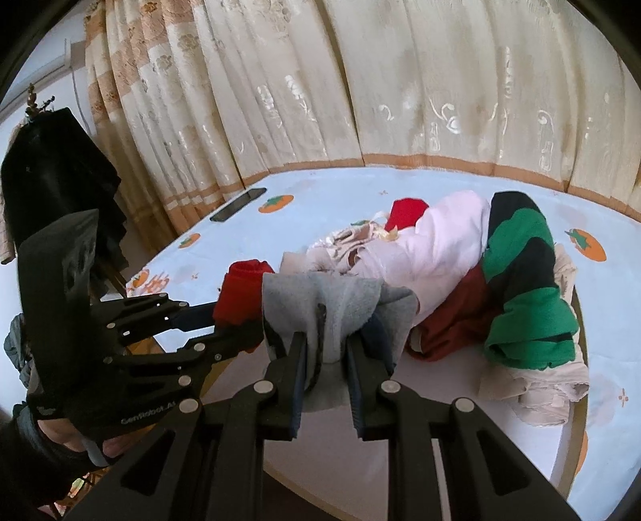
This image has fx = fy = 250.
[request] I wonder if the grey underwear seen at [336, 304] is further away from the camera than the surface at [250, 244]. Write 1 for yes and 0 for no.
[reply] 0
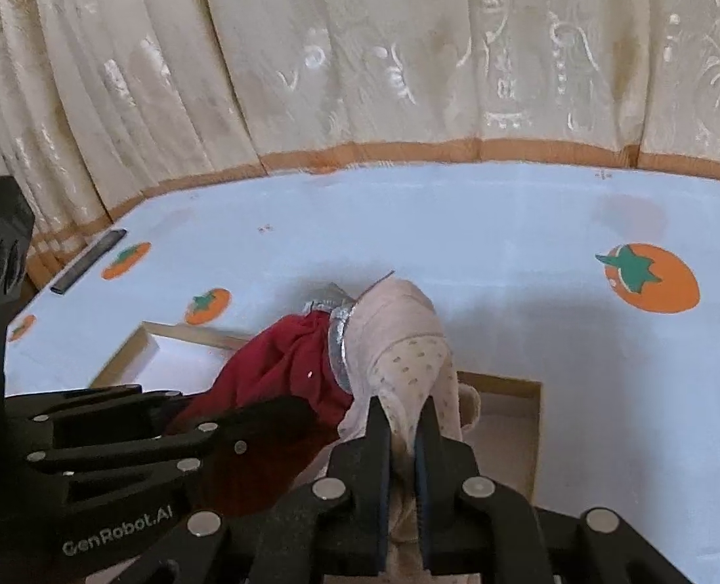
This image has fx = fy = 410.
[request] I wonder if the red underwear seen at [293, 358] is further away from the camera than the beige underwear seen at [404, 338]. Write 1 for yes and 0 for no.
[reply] 1
